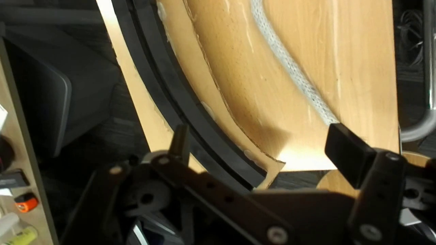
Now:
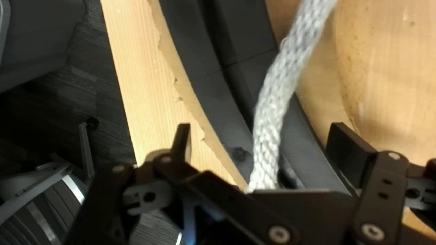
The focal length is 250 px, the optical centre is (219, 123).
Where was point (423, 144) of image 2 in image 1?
[295, 135]
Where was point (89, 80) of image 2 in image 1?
[128, 125]
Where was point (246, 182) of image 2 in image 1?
[201, 165]
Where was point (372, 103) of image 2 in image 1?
[264, 118]
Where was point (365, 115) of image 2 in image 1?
[263, 124]
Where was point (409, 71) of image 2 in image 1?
[273, 100]
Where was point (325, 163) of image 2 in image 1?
[229, 149]
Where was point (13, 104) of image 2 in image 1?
[72, 153]
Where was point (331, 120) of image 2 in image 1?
[232, 130]
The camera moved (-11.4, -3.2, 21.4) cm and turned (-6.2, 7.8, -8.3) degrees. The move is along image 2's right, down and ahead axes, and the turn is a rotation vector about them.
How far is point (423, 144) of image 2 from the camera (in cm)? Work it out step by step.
Same point in image 1: (295, 135)
Lens distortion: small
With the camera's turn undone = (295, 135) rotated by (6.2, -7.8, 8.3) degrees = (259, 116)
Parallax in x = 259 − 423 = -164 px
Pixels from centre = 259 − 219 = 40 px
Depth = (focal length × move right − pixels from centre × move ahead) ÷ parallax = (250 × (-11.4) − 40 × 21.4) ÷ (-164) = (-2850 − 856) ÷ (-164) = -3706 ÷ (-164) = 22.6 cm
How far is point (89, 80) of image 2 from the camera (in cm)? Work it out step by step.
Same point in image 1: (128, 125)
Lens distortion: small
With the camera's turn undone = (128, 125) rotated by (6.2, -7.8, 8.3) degrees = (89, 80)
Parallax in x = 89 − 89 = 0 px, too small to triangulate
Depth by eye ≈ 135.7 cm
